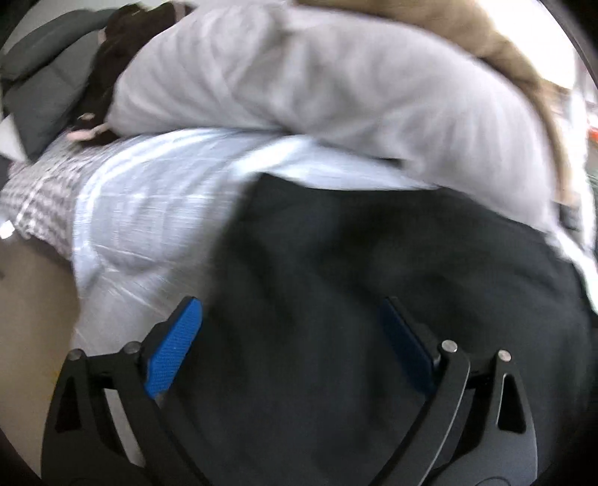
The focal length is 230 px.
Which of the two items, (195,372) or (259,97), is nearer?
(195,372)

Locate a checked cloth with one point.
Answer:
(37, 198)

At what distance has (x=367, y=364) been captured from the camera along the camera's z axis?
0.452 ft

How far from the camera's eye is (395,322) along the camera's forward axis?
0.09 metres

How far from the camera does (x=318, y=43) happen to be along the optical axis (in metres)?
0.20

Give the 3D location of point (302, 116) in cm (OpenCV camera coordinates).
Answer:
(1.6, -16.3, 27.5)

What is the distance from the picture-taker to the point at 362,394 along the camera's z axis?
0.12m

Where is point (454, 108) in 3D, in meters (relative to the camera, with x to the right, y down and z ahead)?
(0.211, -0.169, 0.205)

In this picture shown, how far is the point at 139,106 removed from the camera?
0.888ft

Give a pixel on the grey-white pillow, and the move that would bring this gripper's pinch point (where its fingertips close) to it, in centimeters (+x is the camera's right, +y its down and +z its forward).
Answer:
[318,86], offset (3.4, -22.2, 10.7)

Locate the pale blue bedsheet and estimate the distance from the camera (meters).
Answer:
[150, 209], 0.217 meters

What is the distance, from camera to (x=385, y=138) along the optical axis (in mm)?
266

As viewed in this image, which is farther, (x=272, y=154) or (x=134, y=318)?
(x=272, y=154)

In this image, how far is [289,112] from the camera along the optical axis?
0.27 metres

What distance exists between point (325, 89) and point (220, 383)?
312 mm

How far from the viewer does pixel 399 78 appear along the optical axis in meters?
0.20

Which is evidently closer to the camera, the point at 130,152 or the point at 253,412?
the point at 253,412

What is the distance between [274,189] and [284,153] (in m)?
0.07

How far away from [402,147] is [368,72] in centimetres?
11.0

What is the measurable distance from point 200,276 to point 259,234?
6.3 cm
